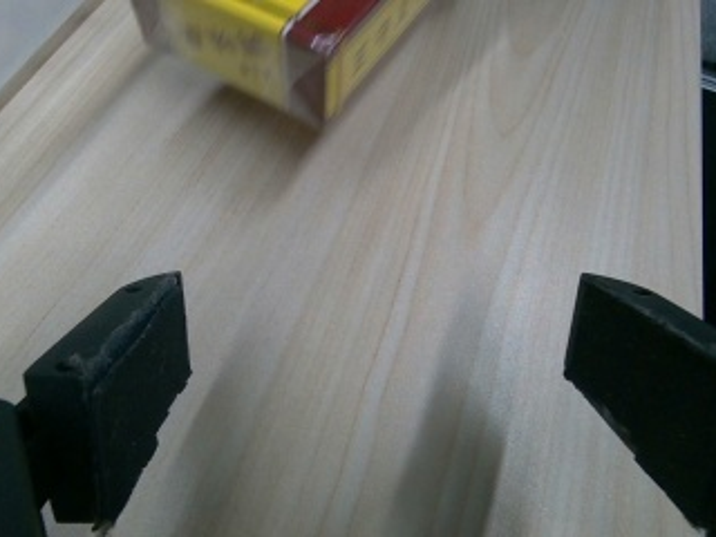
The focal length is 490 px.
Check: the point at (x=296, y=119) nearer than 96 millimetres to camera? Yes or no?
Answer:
no
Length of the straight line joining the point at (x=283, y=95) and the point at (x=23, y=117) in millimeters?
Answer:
Just about 81 millimetres.
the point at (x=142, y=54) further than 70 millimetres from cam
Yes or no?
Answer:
yes
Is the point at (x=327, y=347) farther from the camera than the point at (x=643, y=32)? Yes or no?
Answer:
no
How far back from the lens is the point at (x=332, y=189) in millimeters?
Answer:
Looks like 144 millimetres.
